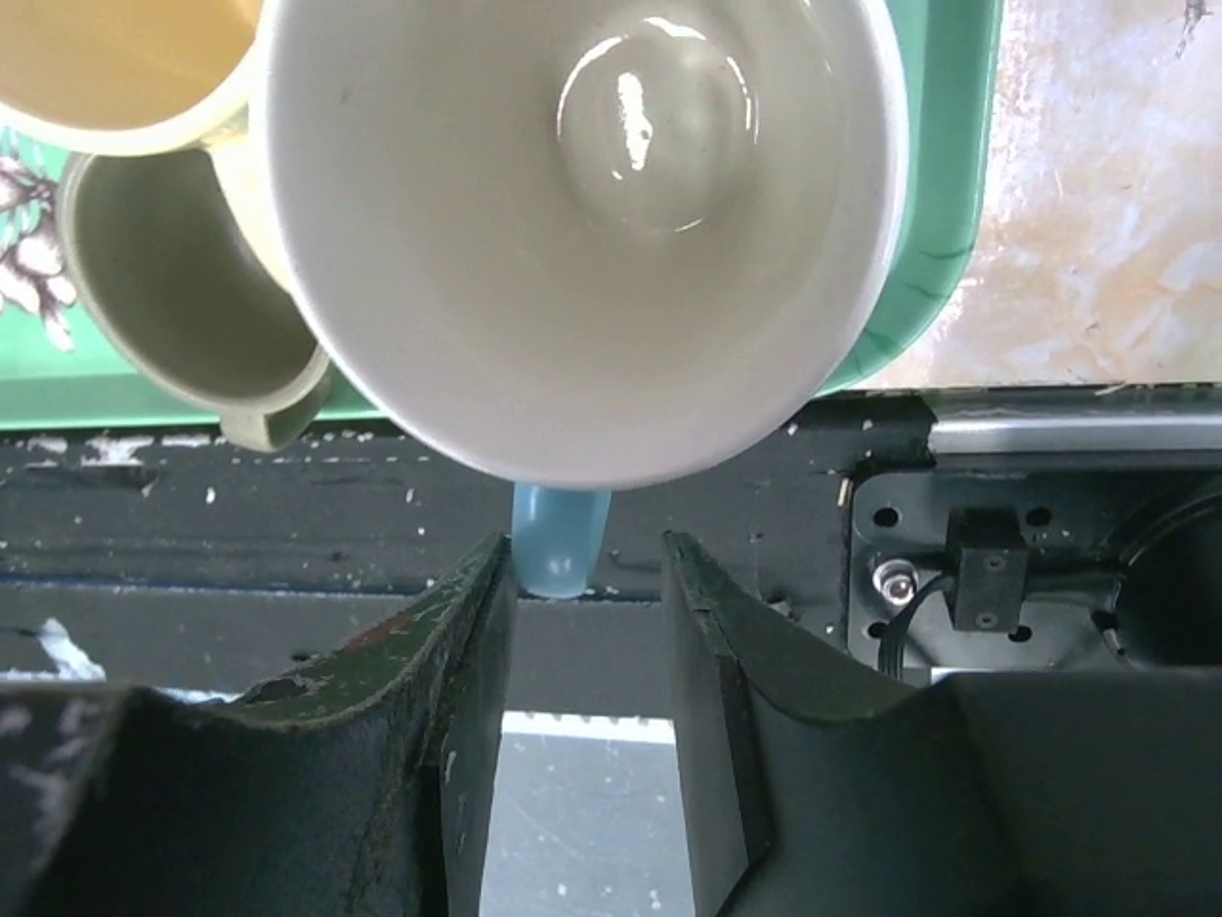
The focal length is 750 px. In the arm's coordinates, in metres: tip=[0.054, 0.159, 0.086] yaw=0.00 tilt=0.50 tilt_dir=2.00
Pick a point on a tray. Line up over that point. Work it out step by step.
Tray: pixel (65, 381)
Spot straight below the gripper: (655, 424)
Error right in the picture ≈ -0.199 m
Error up in the picture ≈ 0.001 m
Picture right, in the arm's axes = (cos(yaw), sin(yaw)) = (cos(0.00), sin(0.00)) = (1.000, 0.000)
Picture up, in the arm's axes = (-sin(yaw), cos(yaw)) = (0.000, 1.000)
Move = error right · picture right + error up · picture up = -0.199 · (1.000, 0.000) + 0.001 · (0.000, 1.000) = (-0.199, 0.001) m
Target = tip + move = (0.054, 0.159) + (-0.199, 0.001) = (-0.145, 0.160) m
Length of the move = √((-0.199)² + 0.001²) = 0.199 m
Lined up before moving (within 0.02 m)? 0.199 ≥ 0.02, so no
